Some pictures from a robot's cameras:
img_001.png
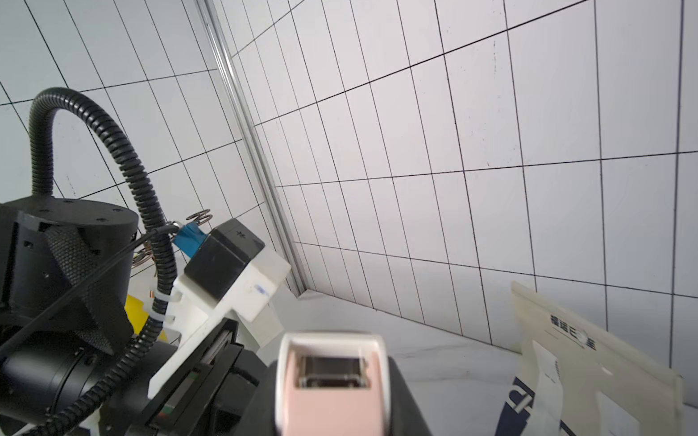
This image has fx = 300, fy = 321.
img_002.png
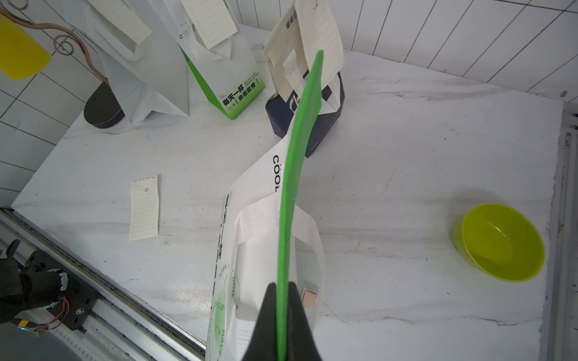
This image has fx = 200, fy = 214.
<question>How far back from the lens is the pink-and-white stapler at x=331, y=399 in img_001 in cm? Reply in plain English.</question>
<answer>The z-distance from the camera to the pink-and-white stapler at x=331, y=399 in img_001 is 7.1cm.</answer>
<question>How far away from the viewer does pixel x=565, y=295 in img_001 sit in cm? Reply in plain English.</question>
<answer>Pixel x=565, y=295 in img_001 has a depth from the camera of 44.5cm.</answer>
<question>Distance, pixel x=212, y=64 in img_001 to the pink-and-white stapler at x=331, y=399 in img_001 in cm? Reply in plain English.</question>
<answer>The distance from pixel x=212, y=64 in img_001 to the pink-and-white stapler at x=331, y=399 in img_001 is 80.9cm.</answer>
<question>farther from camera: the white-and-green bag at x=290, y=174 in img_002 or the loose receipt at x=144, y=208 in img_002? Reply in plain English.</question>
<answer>Of the white-and-green bag at x=290, y=174 in img_002 and the loose receipt at x=144, y=208 in img_002, the more distant from the viewpoint is the loose receipt.</answer>
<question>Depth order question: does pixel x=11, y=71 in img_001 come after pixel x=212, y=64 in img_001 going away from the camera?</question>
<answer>No</answer>
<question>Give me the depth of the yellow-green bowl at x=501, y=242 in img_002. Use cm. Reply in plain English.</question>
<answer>In camera coordinates, the yellow-green bowl at x=501, y=242 in img_002 has a depth of 34.9cm.</answer>
